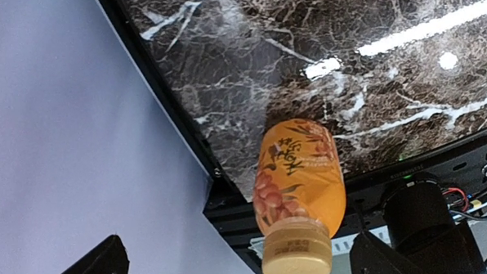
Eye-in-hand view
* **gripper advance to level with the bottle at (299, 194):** 5.7 centimetres.
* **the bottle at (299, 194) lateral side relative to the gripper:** Right.
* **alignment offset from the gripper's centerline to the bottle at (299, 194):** 3.5 centimetres to the right / 2.3 centimetres down.
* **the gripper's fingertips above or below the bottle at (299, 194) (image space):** Below.
